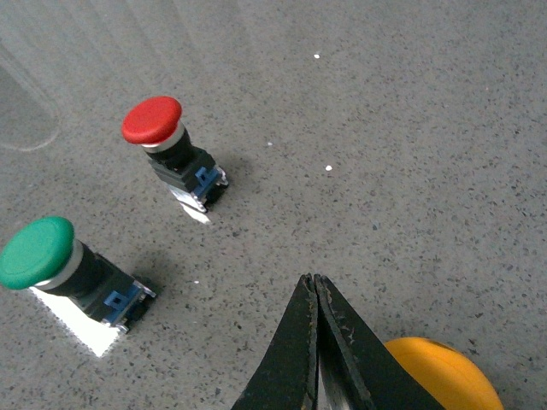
### 14 centimetres — is the point at <44, 157> closer than that to the camera?
No.

### How far back from the lens is the point at <344, 90>?
27.9 centimetres.

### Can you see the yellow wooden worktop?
No.

